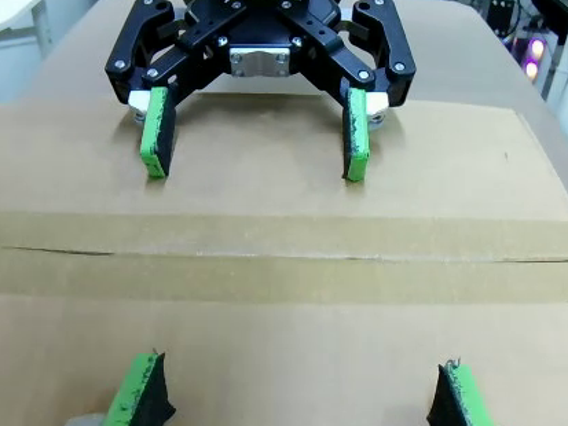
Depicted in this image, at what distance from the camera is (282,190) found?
0.230 meters

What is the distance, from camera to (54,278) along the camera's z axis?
189mm

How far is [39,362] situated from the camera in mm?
160

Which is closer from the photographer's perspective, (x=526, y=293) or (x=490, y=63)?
(x=526, y=293)

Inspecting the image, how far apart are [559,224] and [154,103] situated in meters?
0.218

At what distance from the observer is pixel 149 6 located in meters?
0.280

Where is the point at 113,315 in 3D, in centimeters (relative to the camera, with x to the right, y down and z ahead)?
(-6.4, 3.8, 17.6)

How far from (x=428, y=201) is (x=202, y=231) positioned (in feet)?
0.345

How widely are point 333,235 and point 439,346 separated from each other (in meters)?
0.065

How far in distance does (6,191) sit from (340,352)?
0.188 metres

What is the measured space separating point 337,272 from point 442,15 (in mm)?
667

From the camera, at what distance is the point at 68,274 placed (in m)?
0.191

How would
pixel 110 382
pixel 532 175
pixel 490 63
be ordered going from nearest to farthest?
1. pixel 110 382
2. pixel 532 175
3. pixel 490 63

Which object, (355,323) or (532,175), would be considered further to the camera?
(532,175)

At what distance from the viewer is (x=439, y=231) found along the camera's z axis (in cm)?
21.2

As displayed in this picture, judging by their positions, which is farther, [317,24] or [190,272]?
[317,24]

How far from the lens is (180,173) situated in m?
0.243

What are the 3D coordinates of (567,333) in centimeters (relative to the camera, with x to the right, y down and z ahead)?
(11.4, 4.6, 17.3)

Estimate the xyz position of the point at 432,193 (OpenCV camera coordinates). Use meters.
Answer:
(0.071, -0.011, 0.232)

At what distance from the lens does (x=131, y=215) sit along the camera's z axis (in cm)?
21.7

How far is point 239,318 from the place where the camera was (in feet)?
0.579

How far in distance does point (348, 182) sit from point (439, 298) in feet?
0.253

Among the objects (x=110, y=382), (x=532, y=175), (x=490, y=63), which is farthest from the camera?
(x=490, y=63)
